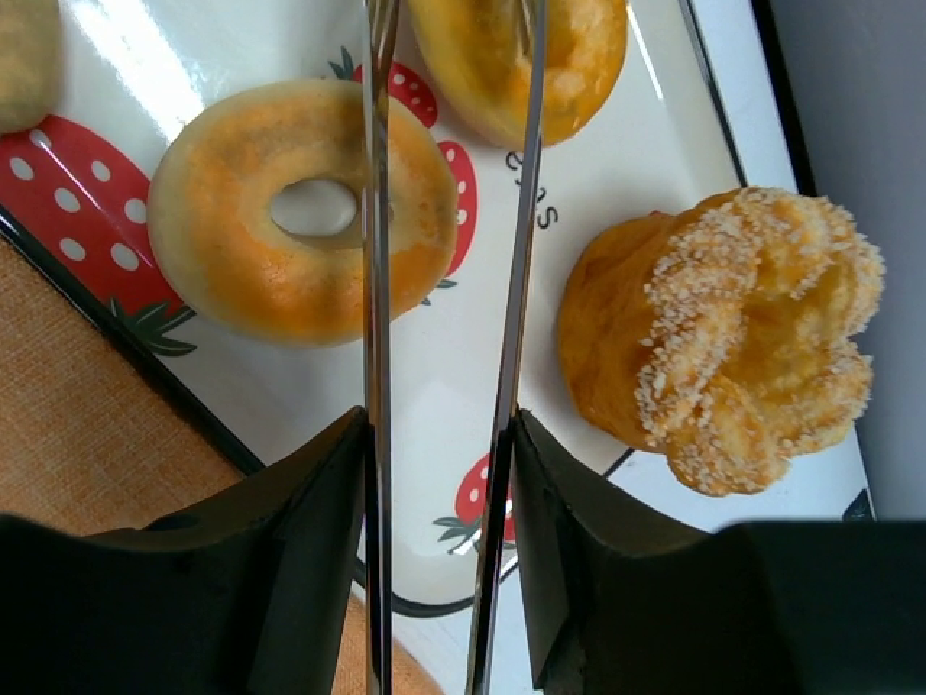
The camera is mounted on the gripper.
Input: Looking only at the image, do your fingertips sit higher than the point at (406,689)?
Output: Yes.
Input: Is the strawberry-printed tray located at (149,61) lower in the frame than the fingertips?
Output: No.
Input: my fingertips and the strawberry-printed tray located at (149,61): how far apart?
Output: About 14.3 centimetres.
